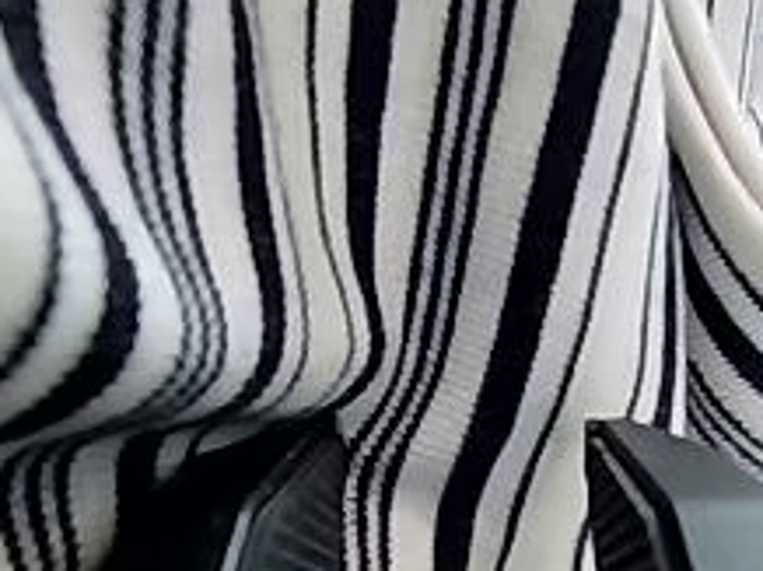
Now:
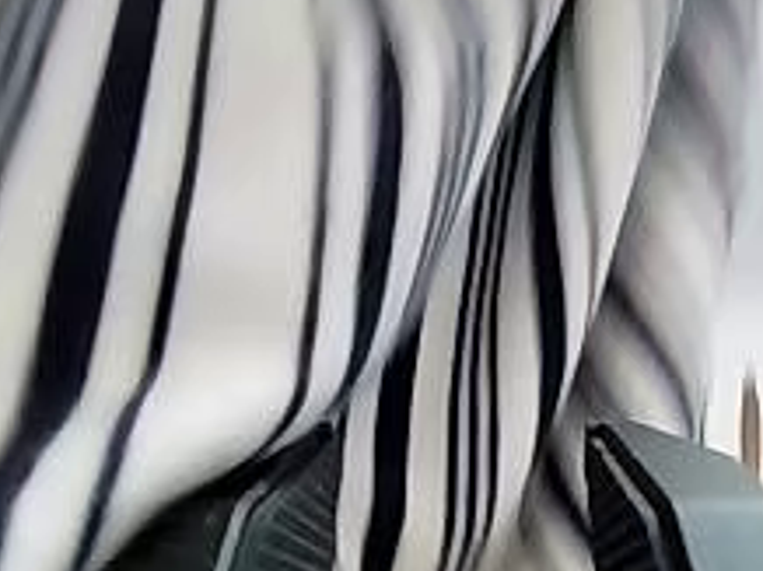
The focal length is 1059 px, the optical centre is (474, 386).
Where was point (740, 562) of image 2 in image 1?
on the gripper
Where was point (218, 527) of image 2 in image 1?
on the gripper
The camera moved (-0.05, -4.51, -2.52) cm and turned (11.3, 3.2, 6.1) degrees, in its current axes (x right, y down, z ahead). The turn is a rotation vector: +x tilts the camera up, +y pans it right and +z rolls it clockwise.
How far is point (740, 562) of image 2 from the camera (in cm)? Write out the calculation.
In image 1: it moves with the camera, so can't triangulate
Depth ≈ 7.2 cm
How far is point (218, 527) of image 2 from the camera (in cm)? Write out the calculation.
In image 1: it moves with the camera, so can't triangulate
Depth ≈ 7.7 cm
